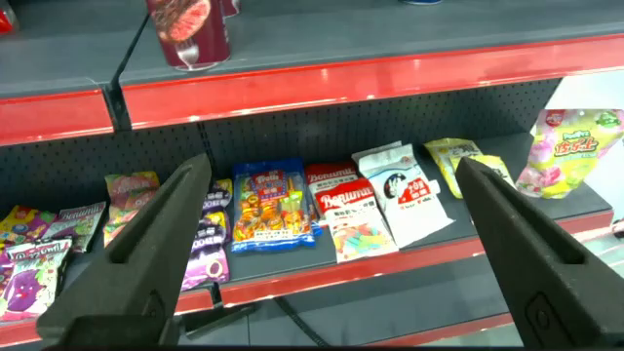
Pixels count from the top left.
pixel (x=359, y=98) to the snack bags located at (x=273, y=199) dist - 396 mm
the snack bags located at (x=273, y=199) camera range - 685 mm
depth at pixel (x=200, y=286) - 581 mm
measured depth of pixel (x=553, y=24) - 361 mm
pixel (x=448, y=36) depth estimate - 347 mm
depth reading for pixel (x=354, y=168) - 775 mm
